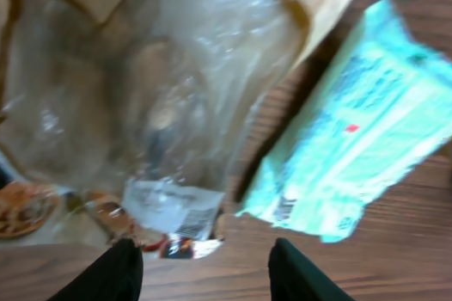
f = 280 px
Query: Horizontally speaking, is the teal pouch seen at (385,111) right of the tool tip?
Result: yes
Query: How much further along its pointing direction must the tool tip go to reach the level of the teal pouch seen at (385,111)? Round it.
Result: 0.05 m
